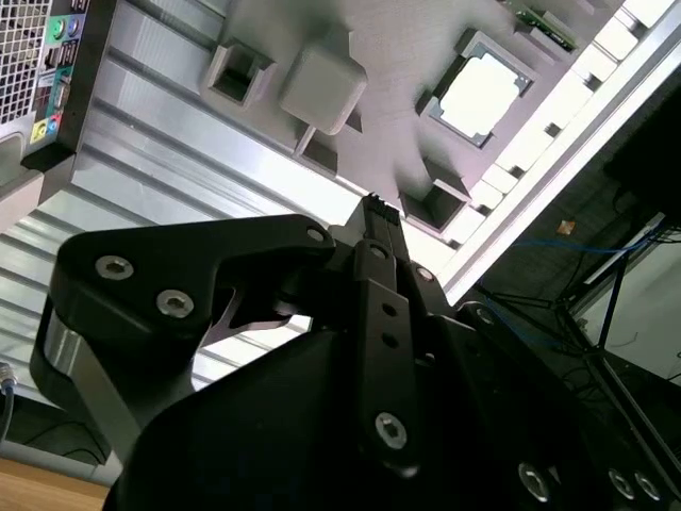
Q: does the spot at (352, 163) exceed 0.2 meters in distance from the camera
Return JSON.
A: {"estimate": true}
